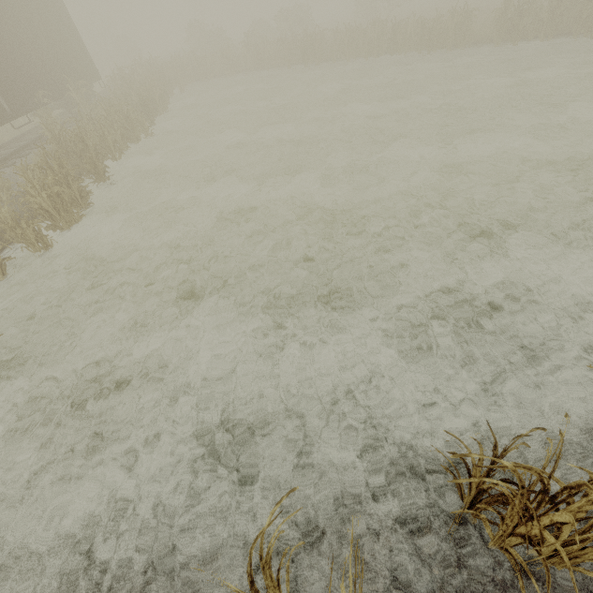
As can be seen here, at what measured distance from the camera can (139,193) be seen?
32.1 ft

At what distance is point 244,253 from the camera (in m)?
6.44

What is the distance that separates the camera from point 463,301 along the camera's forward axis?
4.45 meters

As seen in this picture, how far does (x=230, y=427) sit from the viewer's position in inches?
141

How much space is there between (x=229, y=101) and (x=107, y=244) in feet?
46.1

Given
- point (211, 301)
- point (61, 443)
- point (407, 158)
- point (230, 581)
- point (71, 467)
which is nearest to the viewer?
point (230, 581)

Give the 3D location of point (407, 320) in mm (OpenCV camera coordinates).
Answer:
(1622, 351, 4361)

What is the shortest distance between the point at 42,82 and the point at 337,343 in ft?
55.0

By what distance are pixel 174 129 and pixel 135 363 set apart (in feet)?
47.0

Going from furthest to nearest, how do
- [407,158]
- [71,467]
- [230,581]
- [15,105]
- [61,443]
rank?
[15,105] > [407,158] > [61,443] > [71,467] > [230,581]

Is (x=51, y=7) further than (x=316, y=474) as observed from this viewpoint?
Yes

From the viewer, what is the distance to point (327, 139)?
10823mm

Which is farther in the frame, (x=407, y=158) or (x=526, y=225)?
(x=407, y=158)

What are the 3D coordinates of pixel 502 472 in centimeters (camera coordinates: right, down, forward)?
(191, 163, 277)

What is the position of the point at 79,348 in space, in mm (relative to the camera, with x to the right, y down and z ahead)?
(-3674, 867, 5071)

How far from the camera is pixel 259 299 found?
5.29 meters

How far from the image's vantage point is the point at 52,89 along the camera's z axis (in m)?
13.0

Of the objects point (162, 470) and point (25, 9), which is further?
point (25, 9)

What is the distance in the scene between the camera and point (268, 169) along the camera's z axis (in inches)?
381

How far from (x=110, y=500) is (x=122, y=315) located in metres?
3.23

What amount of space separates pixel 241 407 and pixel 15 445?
3.01m

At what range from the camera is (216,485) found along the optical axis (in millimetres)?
3125
